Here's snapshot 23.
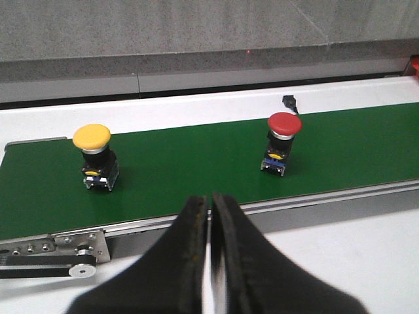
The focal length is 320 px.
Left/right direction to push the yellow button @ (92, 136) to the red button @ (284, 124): right.
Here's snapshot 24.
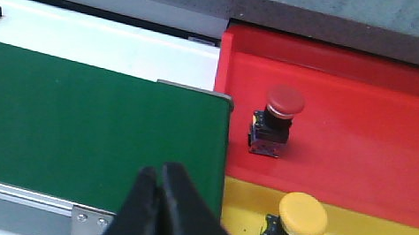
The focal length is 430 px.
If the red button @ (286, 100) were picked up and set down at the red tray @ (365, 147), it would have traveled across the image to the right.
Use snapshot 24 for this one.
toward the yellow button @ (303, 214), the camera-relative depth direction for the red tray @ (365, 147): closer
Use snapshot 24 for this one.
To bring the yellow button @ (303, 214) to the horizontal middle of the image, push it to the left.
